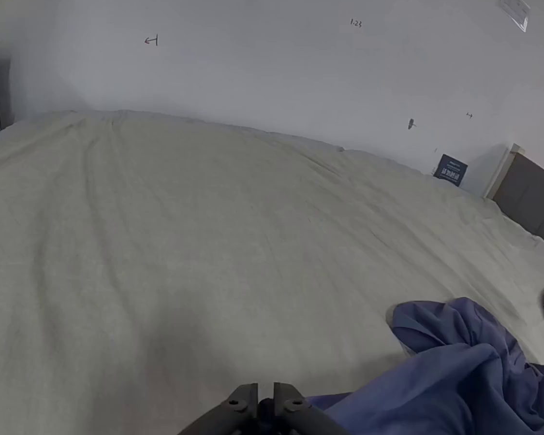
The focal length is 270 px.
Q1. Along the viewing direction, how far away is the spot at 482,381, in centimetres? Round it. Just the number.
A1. 19

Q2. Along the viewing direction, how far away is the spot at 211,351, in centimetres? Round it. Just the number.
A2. 21

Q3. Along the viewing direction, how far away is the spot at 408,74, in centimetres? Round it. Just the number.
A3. 88

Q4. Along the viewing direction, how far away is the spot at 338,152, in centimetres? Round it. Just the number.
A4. 88

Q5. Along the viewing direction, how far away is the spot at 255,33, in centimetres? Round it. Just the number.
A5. 79

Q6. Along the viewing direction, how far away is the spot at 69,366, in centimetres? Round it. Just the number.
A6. 16

